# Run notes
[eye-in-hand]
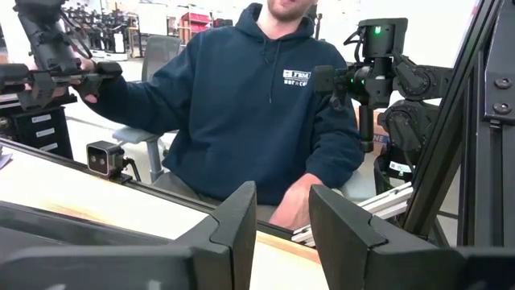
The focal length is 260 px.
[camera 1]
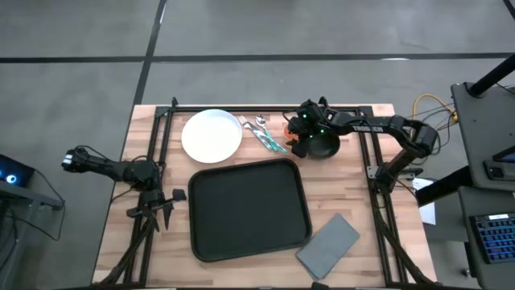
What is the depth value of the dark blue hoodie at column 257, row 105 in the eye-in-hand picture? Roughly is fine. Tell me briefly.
67 cm or so.

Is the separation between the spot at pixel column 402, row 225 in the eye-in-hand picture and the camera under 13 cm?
no

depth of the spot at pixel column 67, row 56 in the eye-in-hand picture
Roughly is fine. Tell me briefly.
Depth: 44 cm.

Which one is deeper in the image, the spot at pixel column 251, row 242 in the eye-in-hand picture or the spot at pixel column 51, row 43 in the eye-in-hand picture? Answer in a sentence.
The more distant is the spot at pixel column 51, row 43 in the eye-in-hand picture.

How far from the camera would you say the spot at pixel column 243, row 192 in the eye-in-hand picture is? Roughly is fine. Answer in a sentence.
The spot at pixel column 243, row 192 in the eye-in-hand picture sits about 9 cm away.

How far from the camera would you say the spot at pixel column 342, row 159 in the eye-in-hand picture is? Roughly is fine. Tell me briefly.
66 cm.

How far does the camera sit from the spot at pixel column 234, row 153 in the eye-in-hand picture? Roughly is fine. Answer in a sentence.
I'd estimate 69 cm.

